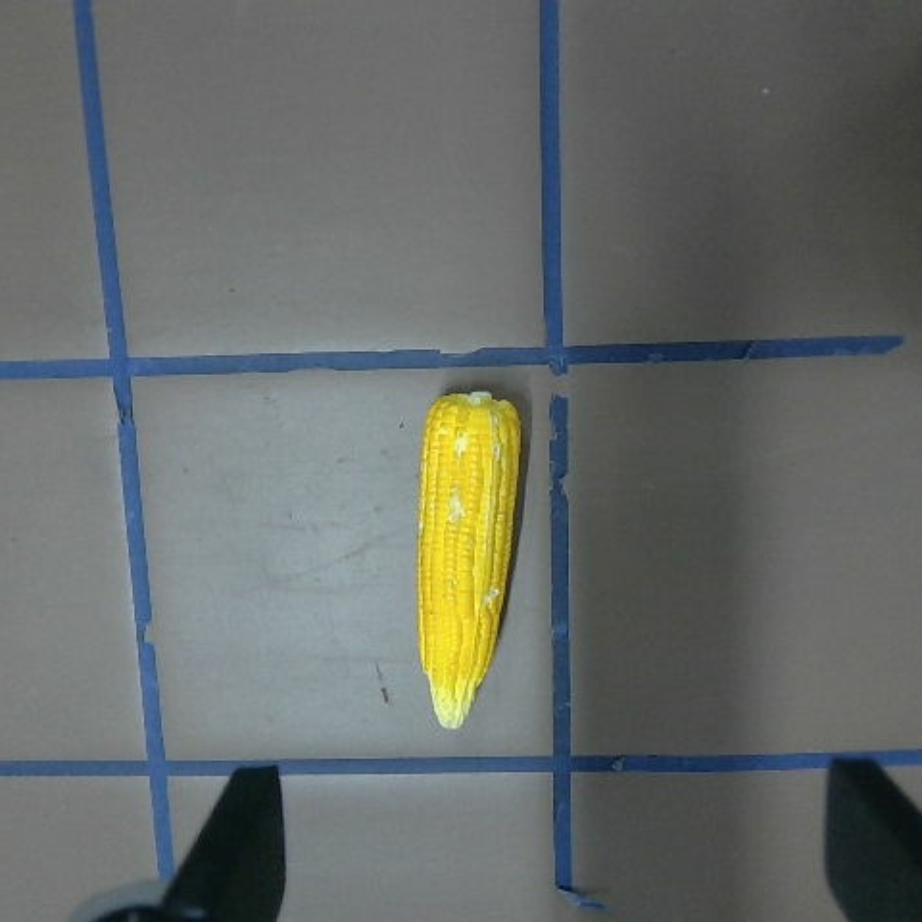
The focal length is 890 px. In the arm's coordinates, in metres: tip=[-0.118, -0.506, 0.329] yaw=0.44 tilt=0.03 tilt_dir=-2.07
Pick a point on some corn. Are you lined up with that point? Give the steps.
Corn: at (469, 442)
Where the gripper would land: (519, 498)
Offset right in the image ≈ -0.024 m
Offset up in the image ≈ 0.033 m
Image right, in the arm's axes = (cos(yaw), sin(yaw)) = (cos(0.44), sin(0.44)) = (0.905, 0.426)
Image up, in the arm's axes = (-sin(yaw), cos(yaw)) = (-0.426, 0.905)
Move = offset right · image right + offset up · image up = -0.024 · (0.905, 0.426) + 0.033 · (-0.426, 0.905) = (-0.036, 0.020) m
Target = tip + move = (-0.118, -0.506) + (-0.036, 0.020) = (-0.154, -0.486) m
Length of the move = √((-0.036)² + 0.020²) = 0.041 m
Lined up (within 0.02 m)? 0.041 ≥ 0.02, so no
